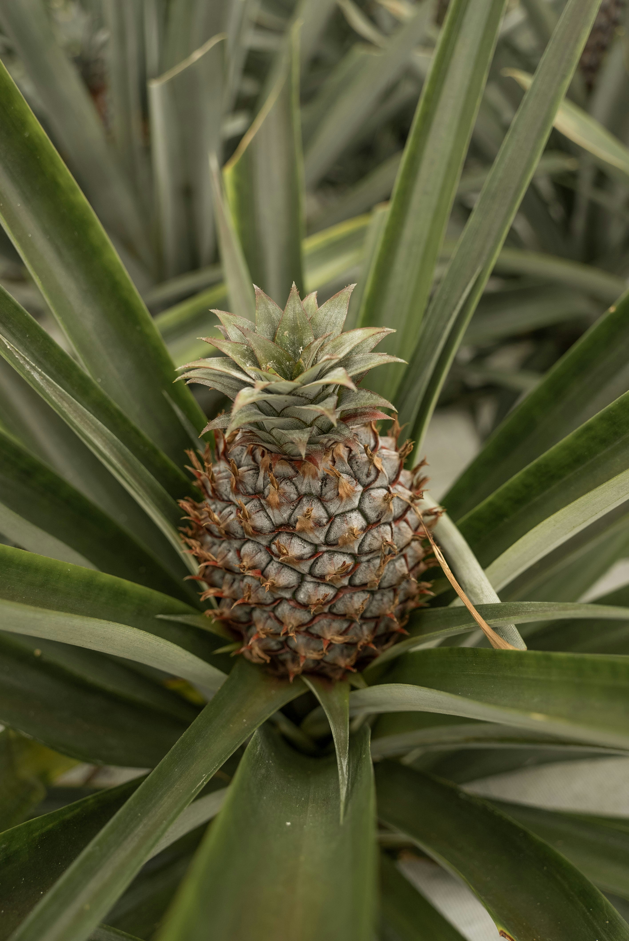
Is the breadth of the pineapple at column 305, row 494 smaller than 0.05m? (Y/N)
N
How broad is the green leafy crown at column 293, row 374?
0.101m
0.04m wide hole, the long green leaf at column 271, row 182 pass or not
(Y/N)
N
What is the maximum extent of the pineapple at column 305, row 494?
0.188m
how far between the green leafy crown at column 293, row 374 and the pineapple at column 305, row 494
0.057m
